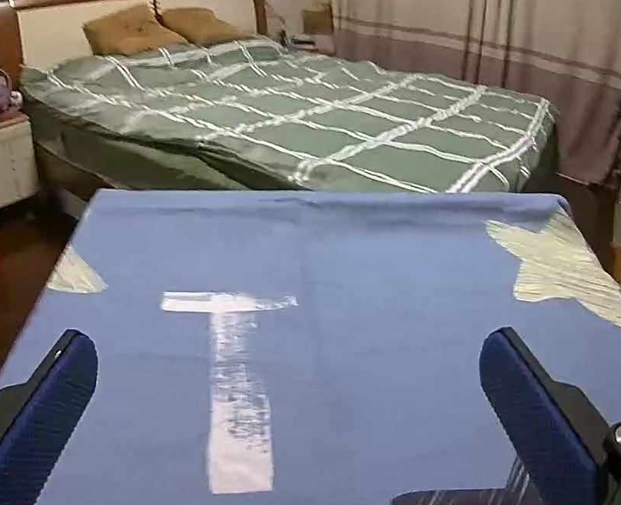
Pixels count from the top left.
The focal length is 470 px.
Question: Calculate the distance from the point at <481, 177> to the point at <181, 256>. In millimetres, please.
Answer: ~908 mm

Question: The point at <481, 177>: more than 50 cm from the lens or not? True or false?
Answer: True

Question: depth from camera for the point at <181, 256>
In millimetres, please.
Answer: ~468 mm

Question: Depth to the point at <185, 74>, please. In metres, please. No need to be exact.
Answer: ~2.01 m

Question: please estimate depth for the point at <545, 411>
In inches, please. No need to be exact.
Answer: ~3 in

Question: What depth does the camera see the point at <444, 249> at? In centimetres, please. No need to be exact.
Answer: ~52 cm

